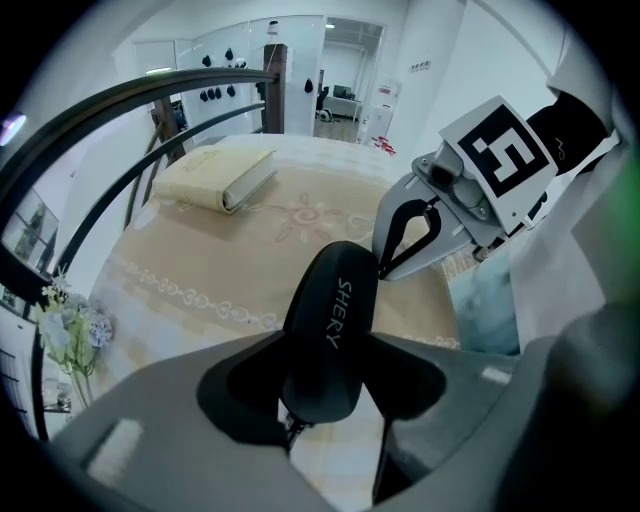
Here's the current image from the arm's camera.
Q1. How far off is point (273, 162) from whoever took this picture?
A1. 256 mm.

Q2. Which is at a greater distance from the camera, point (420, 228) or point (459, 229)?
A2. Point (420, 228).

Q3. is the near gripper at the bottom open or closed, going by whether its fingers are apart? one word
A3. Open

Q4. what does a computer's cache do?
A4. It keeps frequently used data close at hand so it can be accessed faster.

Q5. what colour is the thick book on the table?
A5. Cream / pale yellow

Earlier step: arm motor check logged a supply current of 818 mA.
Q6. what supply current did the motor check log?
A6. 818 mA

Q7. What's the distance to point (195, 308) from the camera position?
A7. 131 mm.

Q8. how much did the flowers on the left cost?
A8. I can't tell the price of the flowers from a photo.

